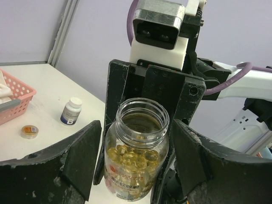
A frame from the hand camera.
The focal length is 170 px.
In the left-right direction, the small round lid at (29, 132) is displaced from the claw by 28.2 cm to the left.
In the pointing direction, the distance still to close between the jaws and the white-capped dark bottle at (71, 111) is 22.3 cm.
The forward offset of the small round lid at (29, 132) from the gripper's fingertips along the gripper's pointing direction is 13.4 cm.
